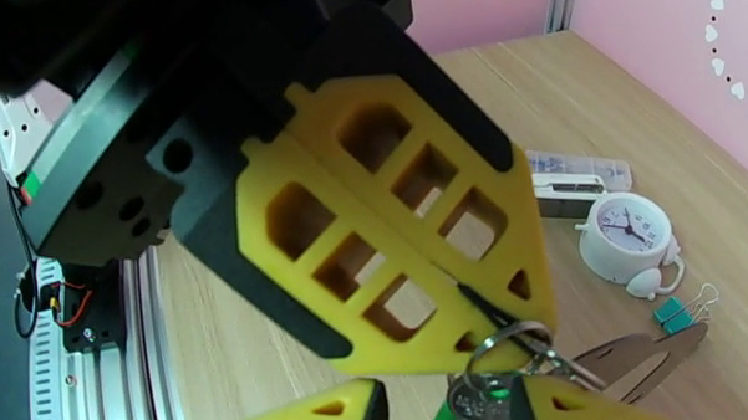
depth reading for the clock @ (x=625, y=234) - 48.0 cm.
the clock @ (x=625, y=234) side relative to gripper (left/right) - Right.
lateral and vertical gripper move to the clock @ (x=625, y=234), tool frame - 17.3 cm to the right, then 21.6 cm down.
